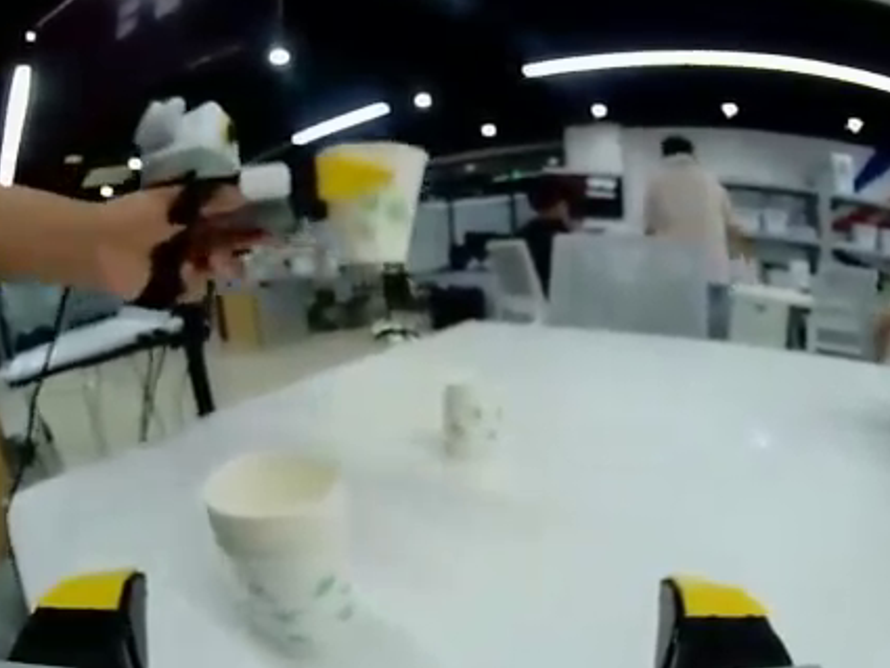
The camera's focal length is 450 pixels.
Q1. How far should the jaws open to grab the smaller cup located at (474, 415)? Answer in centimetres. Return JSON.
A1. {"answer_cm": 6.0}

